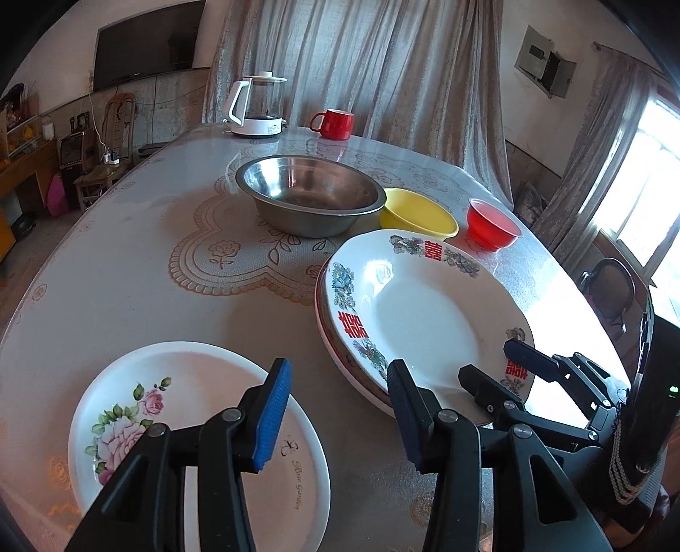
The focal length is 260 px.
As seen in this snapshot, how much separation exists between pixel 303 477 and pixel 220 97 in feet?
6.61

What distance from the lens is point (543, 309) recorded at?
31.6cm

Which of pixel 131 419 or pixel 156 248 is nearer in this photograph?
pixel 131 419

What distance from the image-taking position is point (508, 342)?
0.18m

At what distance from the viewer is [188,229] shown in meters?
0.25

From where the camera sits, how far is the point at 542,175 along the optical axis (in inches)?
75.89

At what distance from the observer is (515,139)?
5.686ft

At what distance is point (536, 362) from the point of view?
155 mm

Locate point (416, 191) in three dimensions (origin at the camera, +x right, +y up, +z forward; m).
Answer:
(0.161, 0.217, 0.489)

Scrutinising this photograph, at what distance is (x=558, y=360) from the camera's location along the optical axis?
14.3 centimetres

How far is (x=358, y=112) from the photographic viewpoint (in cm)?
151.0

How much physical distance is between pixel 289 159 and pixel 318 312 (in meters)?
0.25

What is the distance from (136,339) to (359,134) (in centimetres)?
193.9

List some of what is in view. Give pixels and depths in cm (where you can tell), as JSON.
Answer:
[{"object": "chair", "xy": [608, 293]}, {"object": "steel bowl", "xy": [310, 195], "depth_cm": 32.5}, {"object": "white kettle", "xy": [257, 106], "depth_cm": 48.7}, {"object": "yellow bowl", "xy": [419, 217], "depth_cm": 35.4}, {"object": "red mug", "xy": [336, 123], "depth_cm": 61.4}, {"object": "round table", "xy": [128, 263], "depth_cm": 19.8}]

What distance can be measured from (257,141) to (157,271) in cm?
47.0

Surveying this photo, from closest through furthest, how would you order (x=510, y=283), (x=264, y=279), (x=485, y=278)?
1. (x=264, y=279)
2. (x=485, y=278)
3. (x=510, y=283)

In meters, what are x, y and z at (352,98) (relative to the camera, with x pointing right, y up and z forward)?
(0.100, 1.366, 1.414)

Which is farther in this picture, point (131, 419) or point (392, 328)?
point (392, 328)
